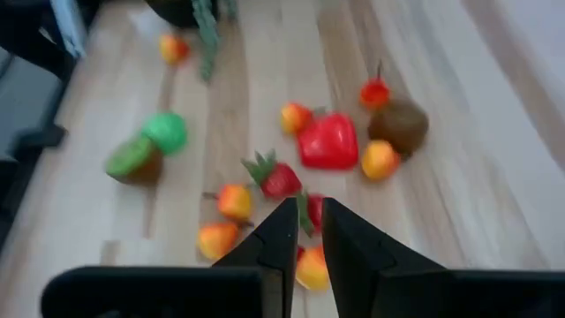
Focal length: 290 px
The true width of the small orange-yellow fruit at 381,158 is 0.031m.
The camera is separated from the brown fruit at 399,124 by 0.245m.
